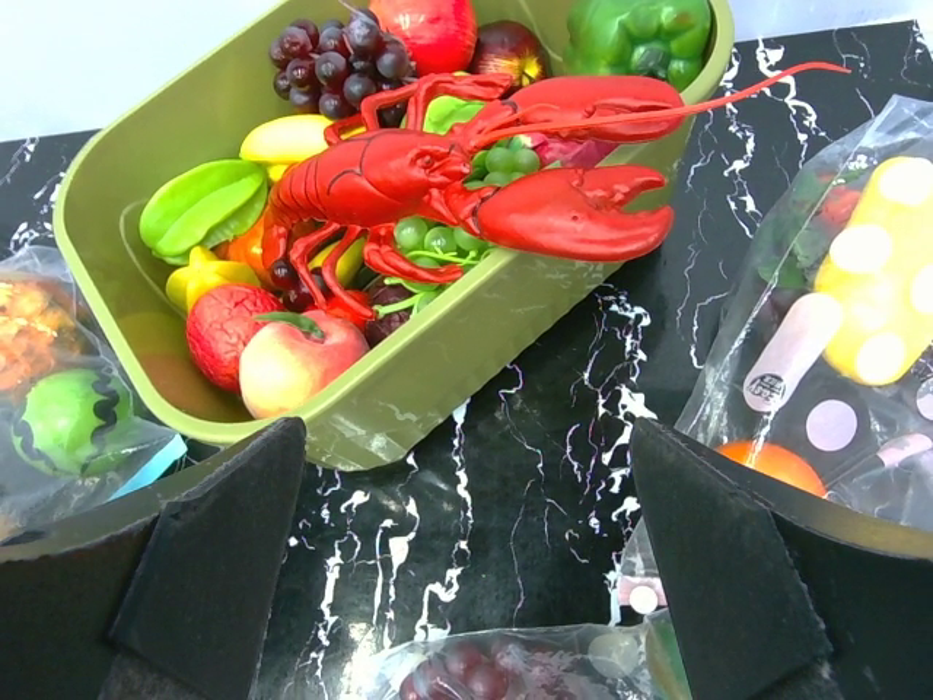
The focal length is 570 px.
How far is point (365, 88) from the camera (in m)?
0.355
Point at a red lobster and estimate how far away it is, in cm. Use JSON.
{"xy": [381, 175], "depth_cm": 28.7}
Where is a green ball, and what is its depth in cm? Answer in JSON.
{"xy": [76, 414], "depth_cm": 40.1}
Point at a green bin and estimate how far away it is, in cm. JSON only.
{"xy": [373, 414], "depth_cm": 30.6}
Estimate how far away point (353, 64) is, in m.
0.363
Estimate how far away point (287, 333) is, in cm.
30.2
